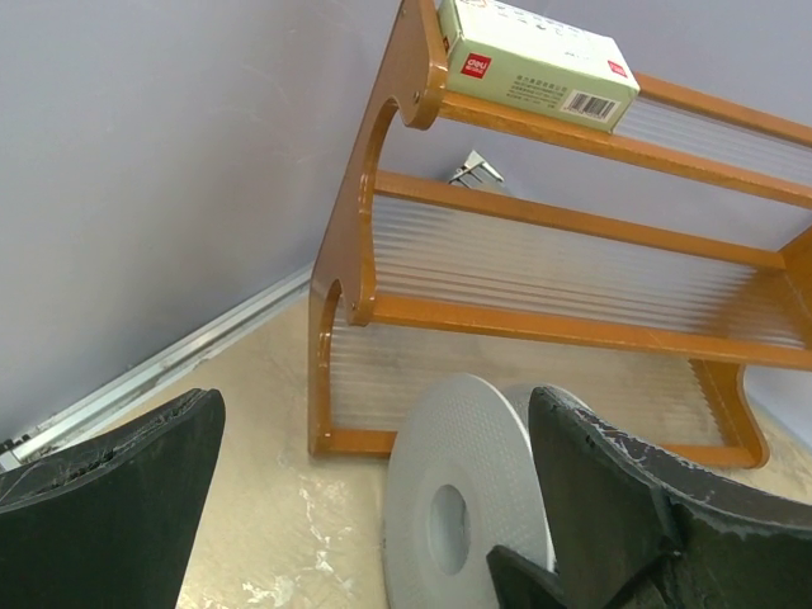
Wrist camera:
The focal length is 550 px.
Would a move to the left bring the gripper in line with the small box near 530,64? Reply YES or NO.
NO.

Would a move to the left bring the gripper in line with the white perforated spool near 459,466? Reply YES or NO.
NO.

How much further along its pointing direction must the tool tip go to reach the level of the small box?
The small box is 206 millimetres ahead.

